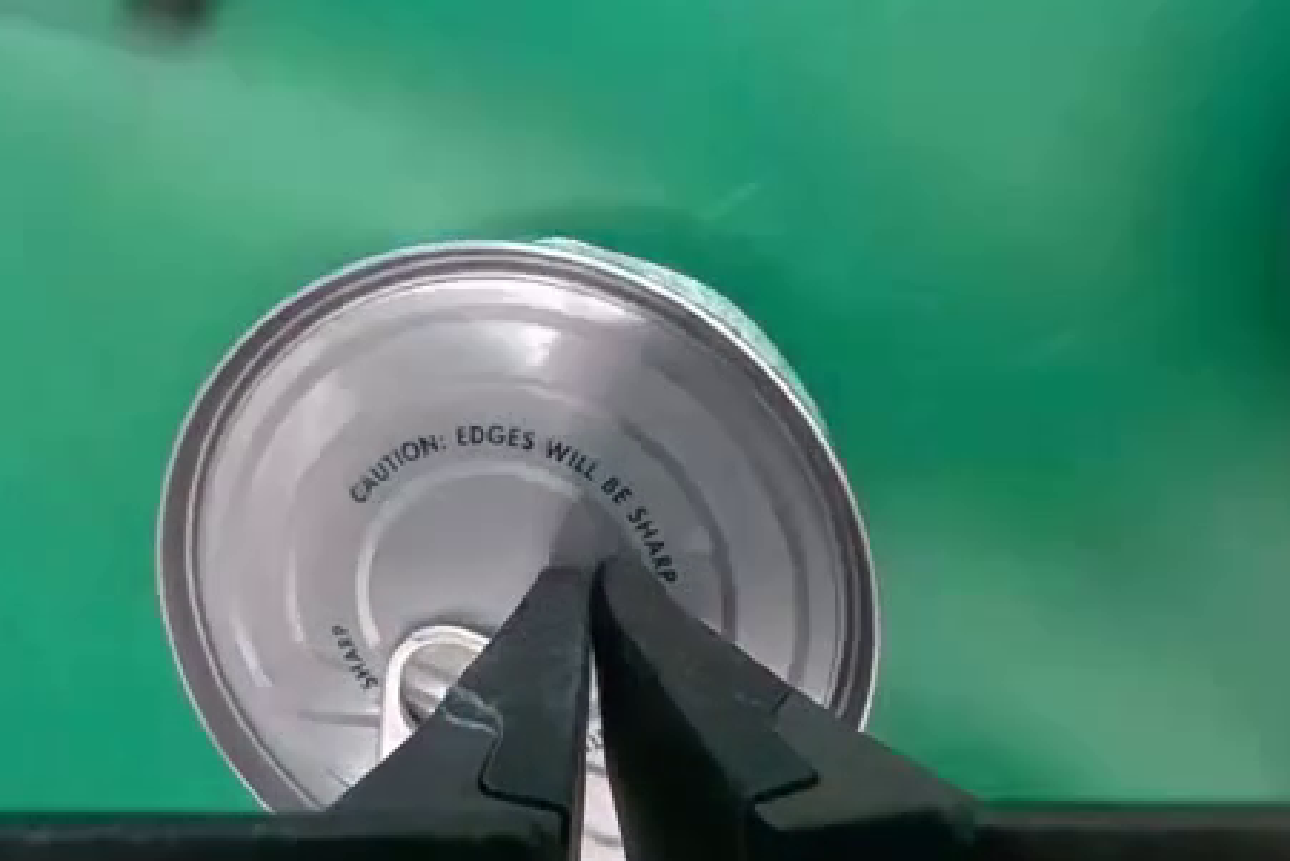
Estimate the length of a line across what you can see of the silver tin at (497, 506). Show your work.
Real size ≈ 8.4 cm
Edges: (160, 558), (833, 456)
Size in the image = sqrt((833 - 160)^2 + (558 - 456)^2) = 681 px
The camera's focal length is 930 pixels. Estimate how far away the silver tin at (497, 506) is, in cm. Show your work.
Distance = focal length * real size / size in the image = 930 * 8.4 / 681 = 11.5 cm
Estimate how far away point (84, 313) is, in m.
0.115
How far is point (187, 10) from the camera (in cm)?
10.6
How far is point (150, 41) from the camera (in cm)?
10.7
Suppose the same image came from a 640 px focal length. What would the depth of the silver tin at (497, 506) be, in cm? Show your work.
Distance = focal length * real size / size in the image = 640 * 8.4 / 681 = 7.9 cm
